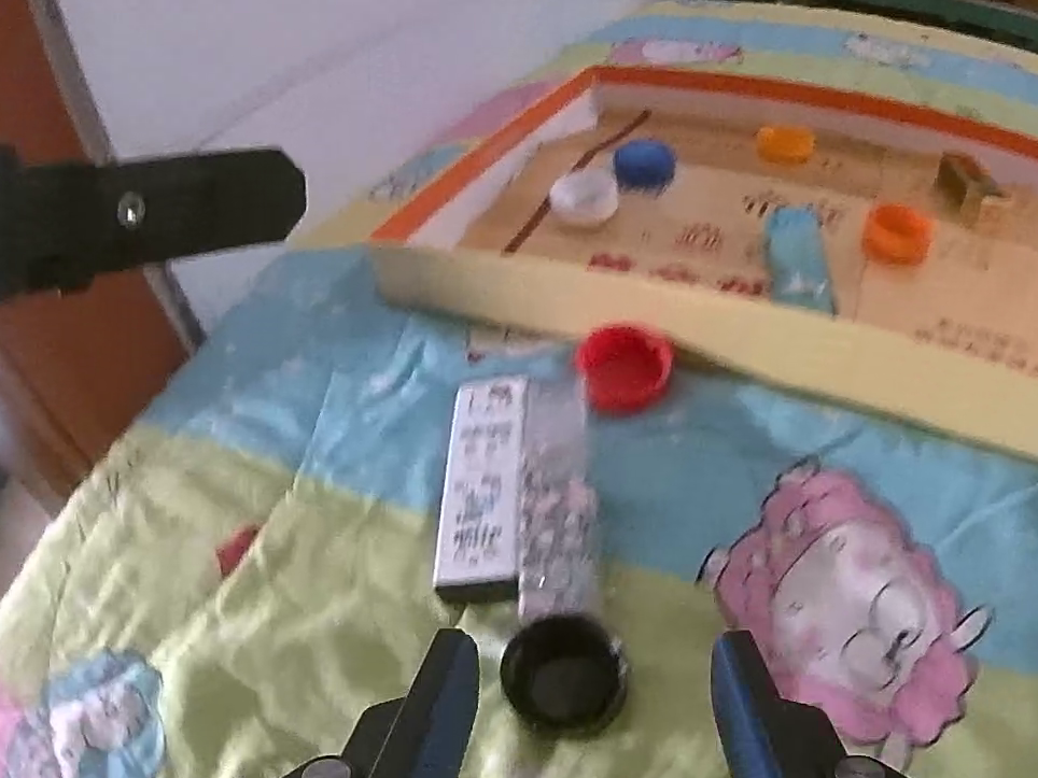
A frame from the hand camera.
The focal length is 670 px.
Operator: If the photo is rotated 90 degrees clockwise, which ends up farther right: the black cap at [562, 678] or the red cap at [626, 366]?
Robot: the red cap
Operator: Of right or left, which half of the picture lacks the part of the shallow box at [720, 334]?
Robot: left
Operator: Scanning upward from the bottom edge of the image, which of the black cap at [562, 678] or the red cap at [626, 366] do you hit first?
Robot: the black cap
